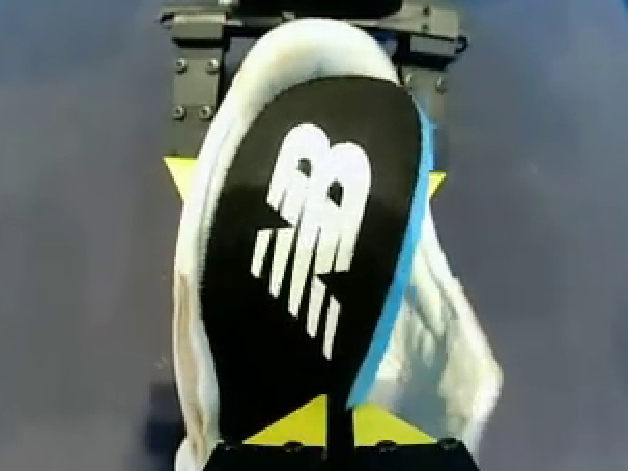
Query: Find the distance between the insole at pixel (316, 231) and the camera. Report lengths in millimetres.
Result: About 108 millimetres from the camera.
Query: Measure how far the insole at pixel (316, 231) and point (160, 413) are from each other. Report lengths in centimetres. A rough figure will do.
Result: It's about 15 centimetres.
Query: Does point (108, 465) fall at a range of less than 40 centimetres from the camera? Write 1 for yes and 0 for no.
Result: 1
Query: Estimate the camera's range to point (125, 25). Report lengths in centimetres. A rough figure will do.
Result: I'd say 25 centimetres.
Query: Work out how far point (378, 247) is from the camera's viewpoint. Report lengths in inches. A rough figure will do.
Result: Point (378, 247) sits about 4 inches away.
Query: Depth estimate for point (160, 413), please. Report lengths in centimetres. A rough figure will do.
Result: That's 20 centimetres.
